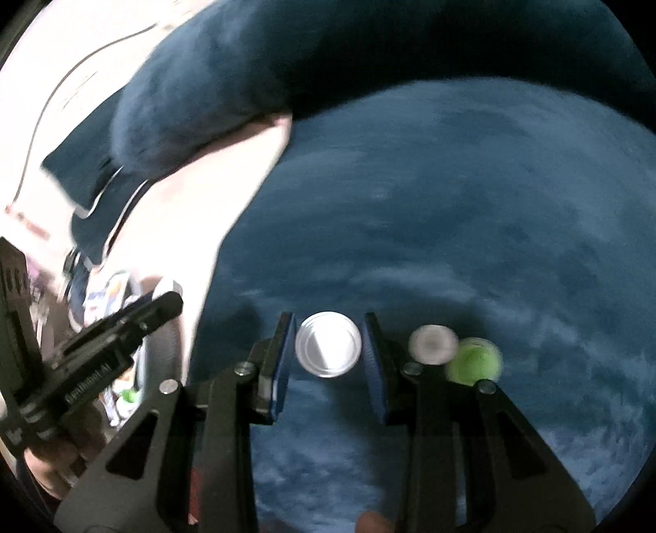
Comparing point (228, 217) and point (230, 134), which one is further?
point (230, 134)

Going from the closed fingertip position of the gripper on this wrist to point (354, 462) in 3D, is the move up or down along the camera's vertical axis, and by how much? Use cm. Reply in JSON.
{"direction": "down", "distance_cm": 12.1}

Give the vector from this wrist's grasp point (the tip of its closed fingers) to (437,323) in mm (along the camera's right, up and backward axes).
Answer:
(83, -5, -49)

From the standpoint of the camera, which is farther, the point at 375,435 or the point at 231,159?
the point at 231,159

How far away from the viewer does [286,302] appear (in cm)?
23.8

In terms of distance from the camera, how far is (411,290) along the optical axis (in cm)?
19.4

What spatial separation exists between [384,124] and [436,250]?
201mm

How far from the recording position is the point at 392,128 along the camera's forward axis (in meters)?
0.28

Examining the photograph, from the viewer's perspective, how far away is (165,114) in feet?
1.13

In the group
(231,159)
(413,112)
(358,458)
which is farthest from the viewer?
(231,159)

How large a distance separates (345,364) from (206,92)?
17.21 inches

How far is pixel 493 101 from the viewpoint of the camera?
0.747 ft

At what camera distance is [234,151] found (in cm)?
40.9

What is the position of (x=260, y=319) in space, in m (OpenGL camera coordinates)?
(-0.069, -0.050, -0.244)

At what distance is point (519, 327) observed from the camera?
149 millimetres

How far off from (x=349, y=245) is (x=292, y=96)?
28.2cm

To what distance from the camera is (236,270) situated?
0.28 metres

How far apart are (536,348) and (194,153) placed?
2.177 ft

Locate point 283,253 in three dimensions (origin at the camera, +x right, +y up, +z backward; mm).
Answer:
(-49, 18, -264)

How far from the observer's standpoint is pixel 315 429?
0.593ft

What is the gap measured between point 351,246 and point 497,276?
0.13 metres

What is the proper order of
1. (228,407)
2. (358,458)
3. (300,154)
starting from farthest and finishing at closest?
(300,154), (358,458), (228,407)

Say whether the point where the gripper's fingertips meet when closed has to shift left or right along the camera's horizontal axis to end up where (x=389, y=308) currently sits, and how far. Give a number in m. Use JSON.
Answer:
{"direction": "right", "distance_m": 0.048}

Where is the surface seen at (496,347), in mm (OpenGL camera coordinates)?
(126, -59, -152)

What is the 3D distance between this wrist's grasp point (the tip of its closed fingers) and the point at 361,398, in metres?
0.09

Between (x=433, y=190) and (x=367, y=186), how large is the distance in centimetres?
7.0

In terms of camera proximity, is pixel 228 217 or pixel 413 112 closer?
pixel 413 112
